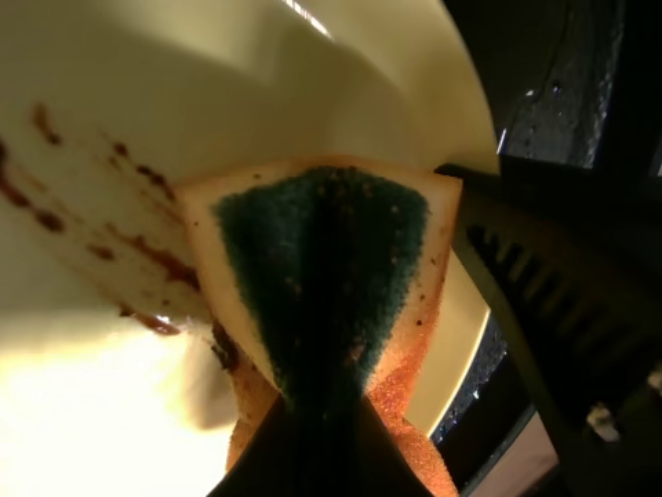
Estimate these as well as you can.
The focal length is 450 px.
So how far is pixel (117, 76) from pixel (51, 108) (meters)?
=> ~0.012 meters
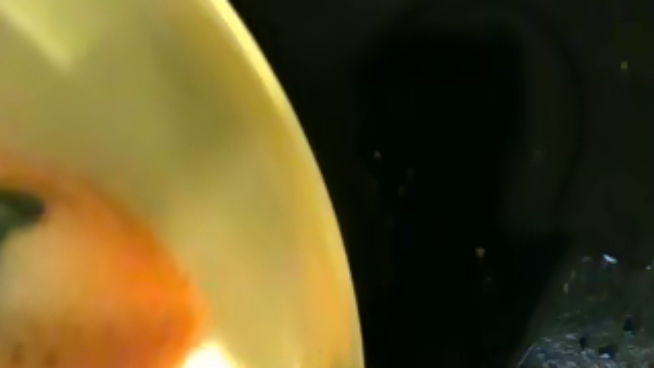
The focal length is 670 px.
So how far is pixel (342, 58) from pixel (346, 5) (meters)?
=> ~0.008 meters
